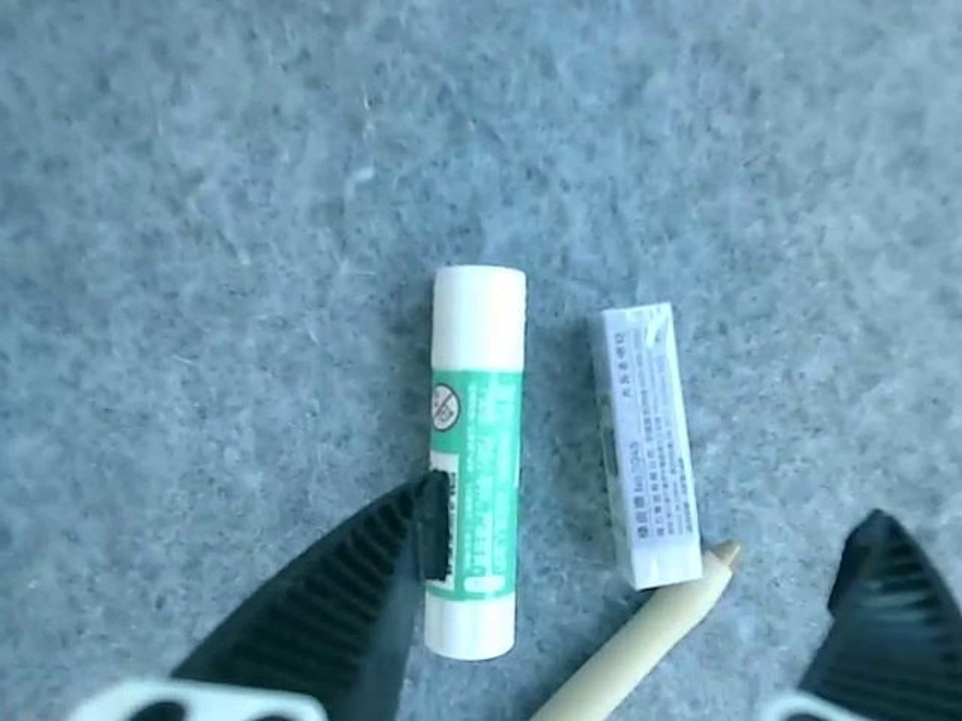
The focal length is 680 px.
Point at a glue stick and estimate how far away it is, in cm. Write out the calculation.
Location: (477, 497)
Opposite edges: (468, 660), (480, 267)
Size in pixels = √((480 − 468)² + (660 − 267)²) = 393 px
True size ≈ 8.1 cm
Depth = focal length × true size ÷ size in pixels = 680 × 8.1 ÷ 393 = 14.0 cm
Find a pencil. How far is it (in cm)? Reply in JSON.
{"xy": [647, 639], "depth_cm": 15.1}
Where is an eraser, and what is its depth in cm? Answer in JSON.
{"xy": [650, 442], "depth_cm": 14.3}
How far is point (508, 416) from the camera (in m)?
0.142
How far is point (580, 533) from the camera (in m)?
0.158
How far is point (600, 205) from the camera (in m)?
0.158
